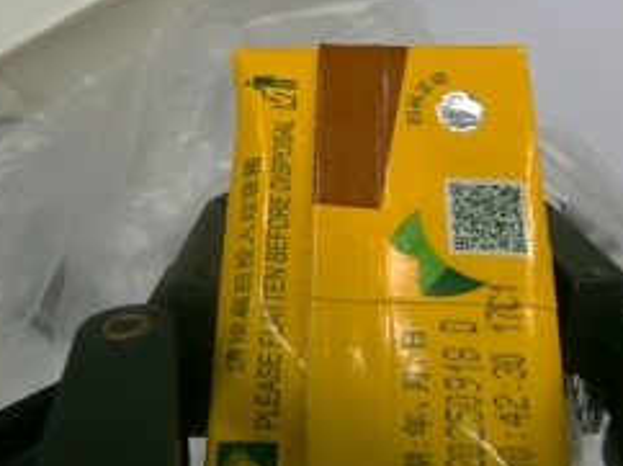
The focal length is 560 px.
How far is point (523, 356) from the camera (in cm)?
7.0
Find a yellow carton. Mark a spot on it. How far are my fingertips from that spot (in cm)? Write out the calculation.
Where the fingertips would meet: pixel (385, 245), depth ≈ 11.2 cm
Yellow carton: pixel (390, 413), depth ≈ 6.7 cm
Forward = object depth − fingertip depth = 6.7 − 11.2 = -4.5 cm
Right of the fingertips ≈ -0.3 cm
Down from the fingertips ≈ 1.8 cm
Total distance = √(forward² + right² + down²) = √((-4.5)² + (-0.3)² + 1.8²) = 4.9 cm
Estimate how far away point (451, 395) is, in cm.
6.8
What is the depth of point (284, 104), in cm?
8.3
